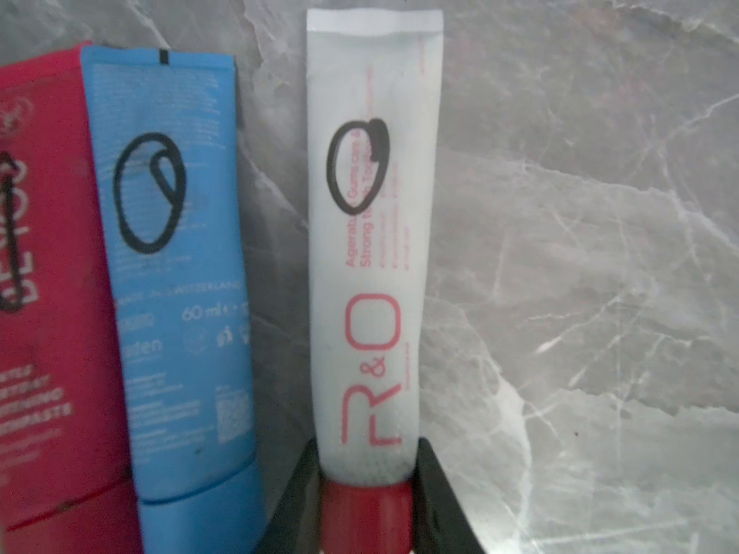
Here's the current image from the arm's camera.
Which is further off, point column 668, row 168 or point column 179, row 316?
point column 668, row 168
What's the as-the-crow-flies distance from point column 40, row 150 to the white toothpaste tube at pixel column 373, row 215 (cm)? Leave out the unit.
9.8
How far off is the white toothpaste tube at pixel column 373, row 215 from whoever took this picture (cm)? Leave out the unit.
9.1
